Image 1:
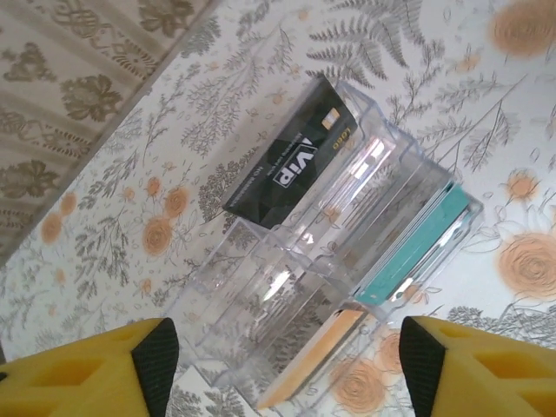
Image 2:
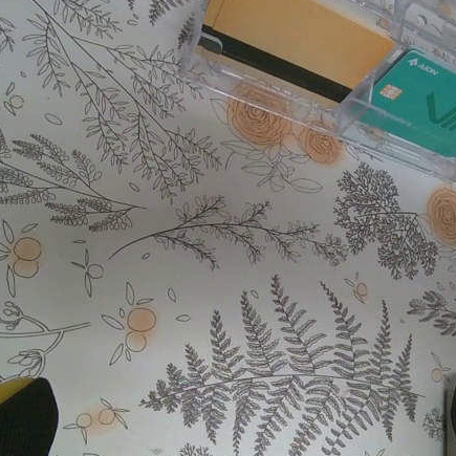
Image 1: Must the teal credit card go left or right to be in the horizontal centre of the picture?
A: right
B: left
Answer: B: left
